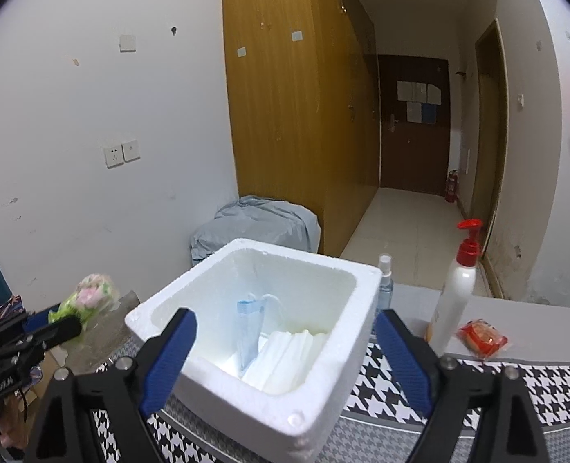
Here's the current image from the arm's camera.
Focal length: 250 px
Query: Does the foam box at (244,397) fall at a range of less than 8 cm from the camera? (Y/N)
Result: N
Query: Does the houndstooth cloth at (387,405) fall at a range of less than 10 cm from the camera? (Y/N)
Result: N
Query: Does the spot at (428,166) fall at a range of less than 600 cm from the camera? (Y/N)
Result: Y
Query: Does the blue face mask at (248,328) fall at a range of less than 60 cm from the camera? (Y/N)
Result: Y
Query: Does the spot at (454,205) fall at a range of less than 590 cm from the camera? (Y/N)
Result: Y
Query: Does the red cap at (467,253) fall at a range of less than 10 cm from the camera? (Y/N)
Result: N
